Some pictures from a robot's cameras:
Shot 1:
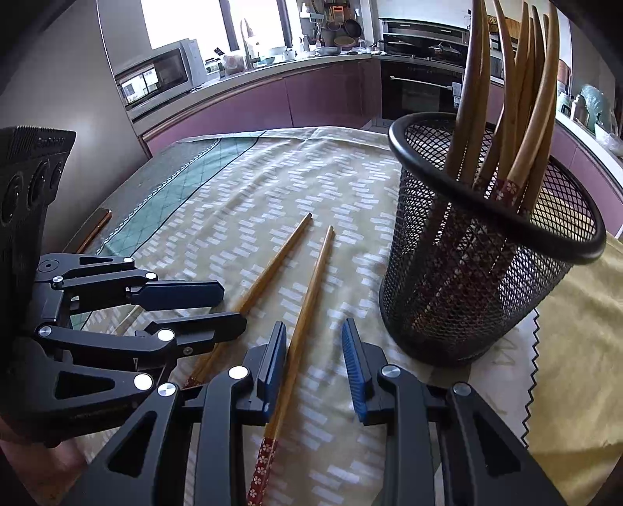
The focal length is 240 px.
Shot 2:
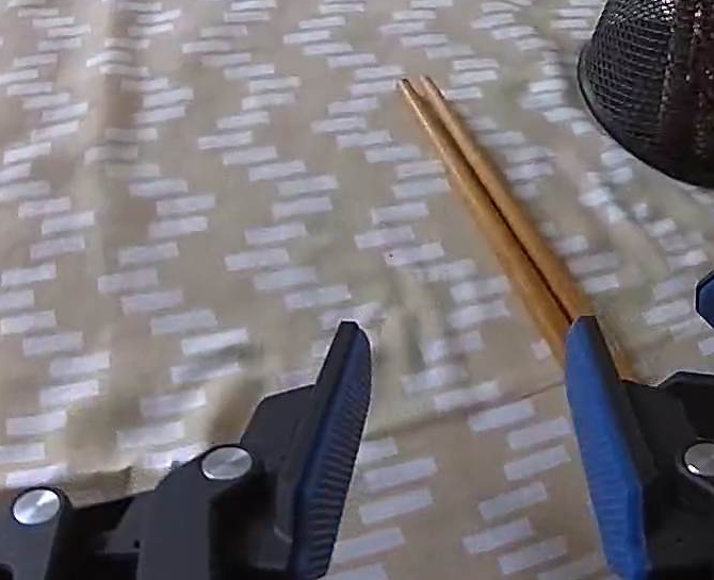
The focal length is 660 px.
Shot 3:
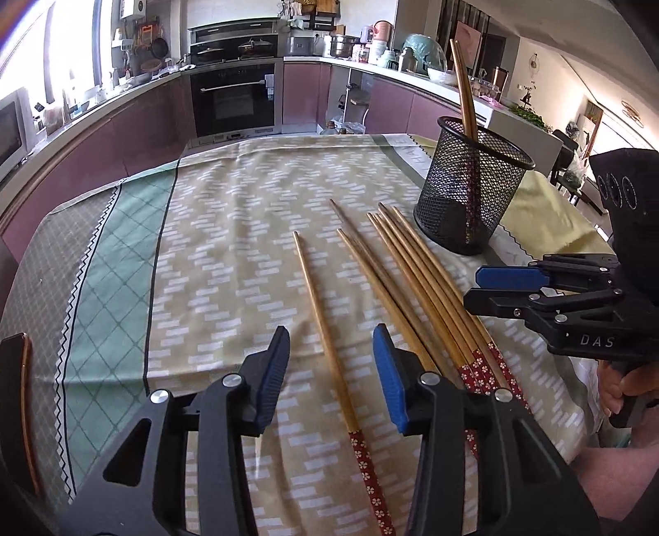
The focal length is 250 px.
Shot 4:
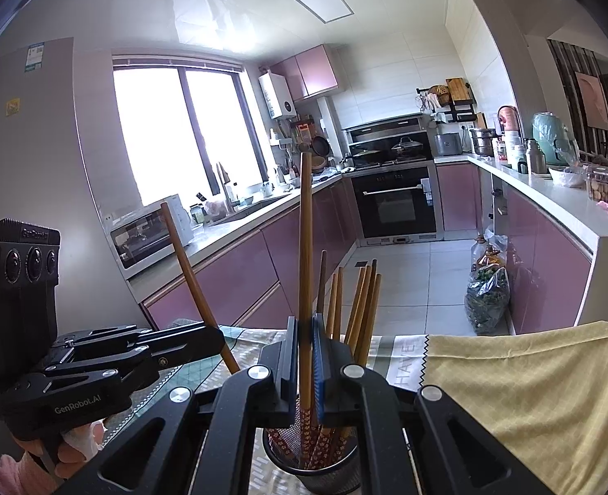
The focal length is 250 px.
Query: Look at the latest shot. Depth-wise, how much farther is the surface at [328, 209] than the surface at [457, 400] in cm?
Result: 192.1
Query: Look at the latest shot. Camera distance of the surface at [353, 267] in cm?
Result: 225.6
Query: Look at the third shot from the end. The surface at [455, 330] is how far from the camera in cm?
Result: 16.5
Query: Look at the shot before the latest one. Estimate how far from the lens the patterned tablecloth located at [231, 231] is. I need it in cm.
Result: 19.4
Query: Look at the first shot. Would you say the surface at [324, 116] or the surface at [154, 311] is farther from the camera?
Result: surface at [324, 116]
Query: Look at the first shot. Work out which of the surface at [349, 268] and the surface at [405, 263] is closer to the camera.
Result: surface at [405, 263]
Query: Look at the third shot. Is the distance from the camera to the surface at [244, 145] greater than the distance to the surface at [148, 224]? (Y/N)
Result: Y
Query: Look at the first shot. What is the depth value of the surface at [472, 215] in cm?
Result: 4.3
